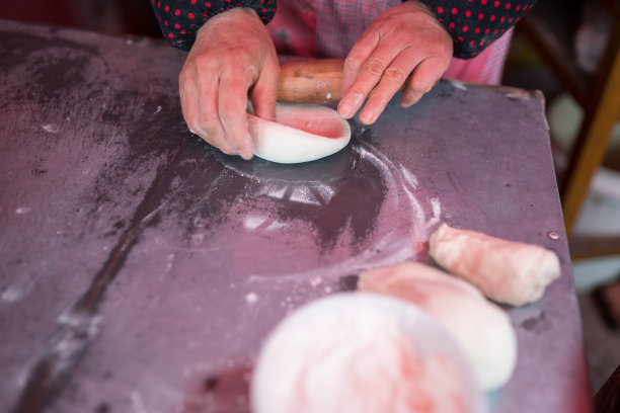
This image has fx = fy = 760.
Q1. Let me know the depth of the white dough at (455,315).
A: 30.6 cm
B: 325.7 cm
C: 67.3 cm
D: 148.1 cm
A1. C: 67.3 cm

